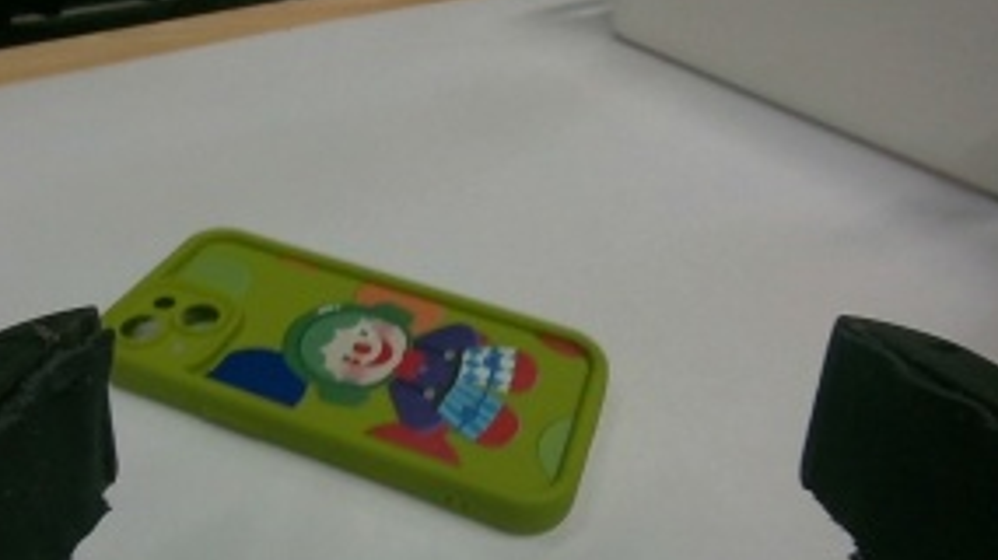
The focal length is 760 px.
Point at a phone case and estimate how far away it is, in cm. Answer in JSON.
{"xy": [411, 383], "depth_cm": 22.5}
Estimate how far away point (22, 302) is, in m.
0.257
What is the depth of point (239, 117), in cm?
37.0
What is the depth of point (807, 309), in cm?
28.3
